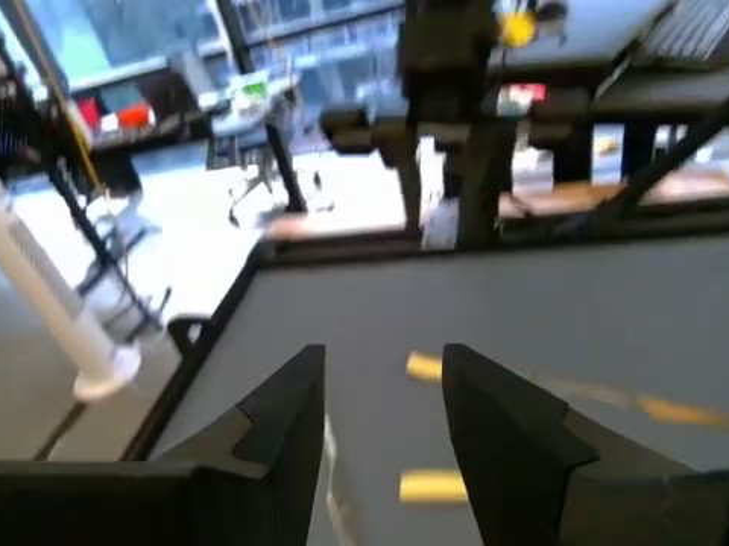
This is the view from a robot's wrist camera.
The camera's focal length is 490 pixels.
Distance of the spot at pixel (331, 507) from the lens, in mm? Leave out the unit. 438
quick q: the spot at pixel (220, 273) under 5500 millimetres from the cam? True or false? true
Is it the case that the spot at pixel (222, 446) is closer to the camera than the spot at pixel (397, 226)? True or false? true
Give the depth of the spot at pixel (100, 346) relative to the camera. Give it in mm. Leave out the unit. 1952
Is the spot at pixel (47, 149) less than 4000 millimetres away from where the picture was taken? True or false? true
Find the distance between the spot at pixel (198, 314) and the camera. Give it in mm. Leave out the unit. 695
The spot at pixel (397, 226) from the spot at pixel (220, 273), distance, in mm? Leave out the unit. 1954
